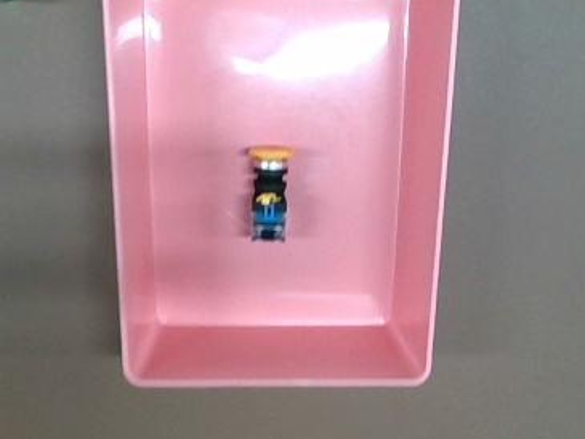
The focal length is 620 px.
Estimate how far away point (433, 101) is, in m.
0.453
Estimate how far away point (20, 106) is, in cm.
52.4
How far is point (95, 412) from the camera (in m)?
0.600
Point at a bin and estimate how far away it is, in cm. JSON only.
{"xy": [129, 180], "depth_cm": 47.7}
